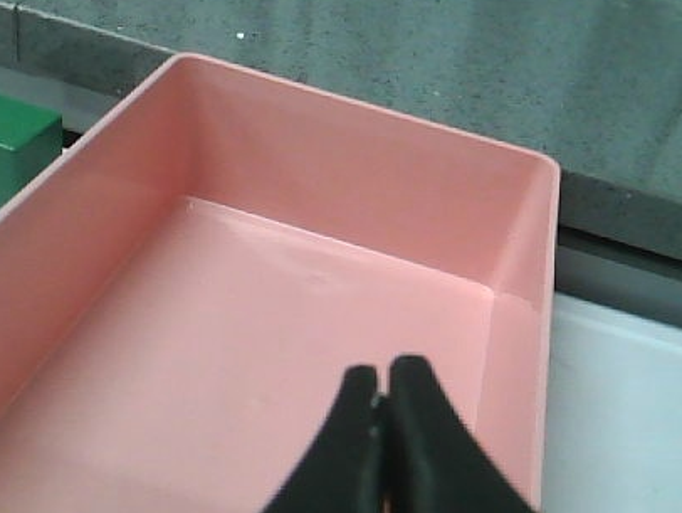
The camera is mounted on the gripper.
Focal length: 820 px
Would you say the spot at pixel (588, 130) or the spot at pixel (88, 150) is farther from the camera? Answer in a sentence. Of the spot at pixel (588, 130) and the spot at pixel (88, 150), the one with the larger depth is the spot at pixel (588, 130).
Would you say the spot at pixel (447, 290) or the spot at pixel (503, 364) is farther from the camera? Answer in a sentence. Of the spot at pixel (447, 290) and the spot at pixel (503, 364), the one with the larger depth is the spot at pixel (447, 290).
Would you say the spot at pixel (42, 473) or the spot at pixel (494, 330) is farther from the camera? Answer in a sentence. Of the spot at pixel (42, 473) and the spot at pixel (494, 330), the one with the larger depth is the spot at pixel (494, 330).
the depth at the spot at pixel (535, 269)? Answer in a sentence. The distance from the camera to the spot at pixel (535, 269) is 17 inches.
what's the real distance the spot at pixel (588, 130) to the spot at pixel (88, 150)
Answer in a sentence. Between the spot at pixel (588, 130) and the spot at pixel (88, 150), the distance is 12 inches.
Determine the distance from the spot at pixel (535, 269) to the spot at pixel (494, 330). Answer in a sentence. The Euclidean distance from the spot at pixel (535, 269) to the spot at pixel (494, 330) measures 3 inches.
